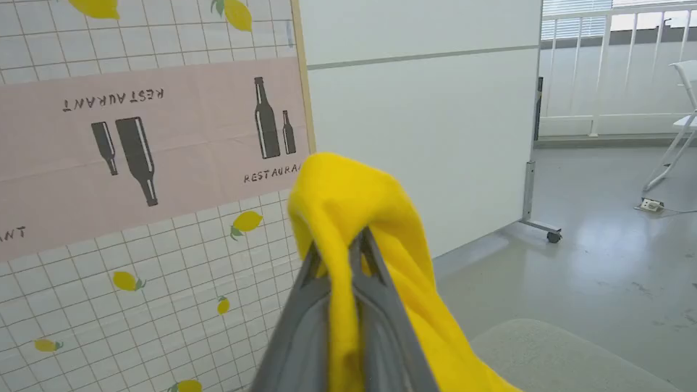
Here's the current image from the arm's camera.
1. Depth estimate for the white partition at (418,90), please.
About 128.0 centimeters from the camera.
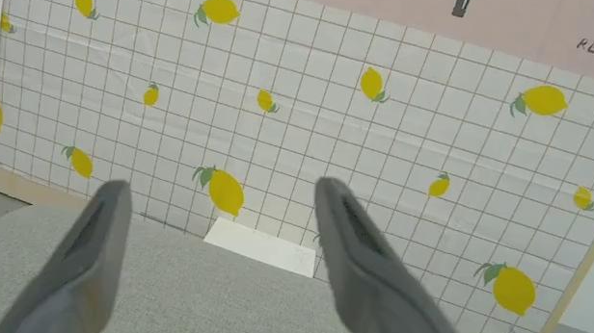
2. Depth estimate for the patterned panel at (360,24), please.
About 87.3 centimeters from the camera.
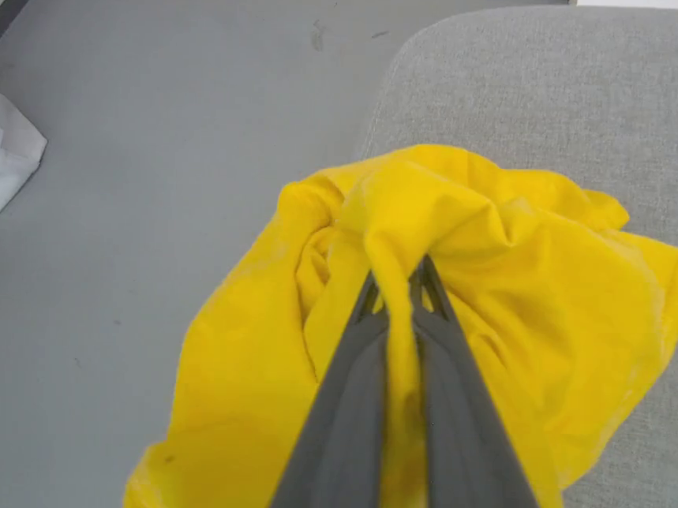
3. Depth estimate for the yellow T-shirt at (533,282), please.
About 10.6 centimeters from the camera.
